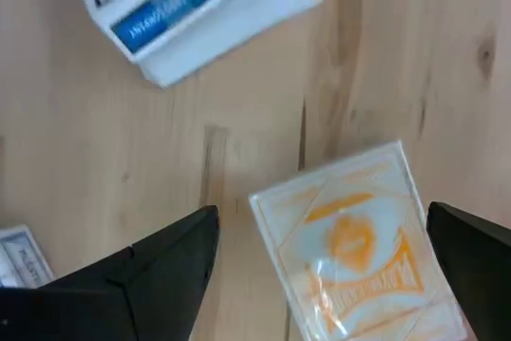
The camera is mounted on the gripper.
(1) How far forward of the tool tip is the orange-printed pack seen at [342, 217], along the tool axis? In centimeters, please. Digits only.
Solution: 1.7
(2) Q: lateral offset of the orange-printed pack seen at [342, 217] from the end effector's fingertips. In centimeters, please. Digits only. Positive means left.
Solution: -0.6
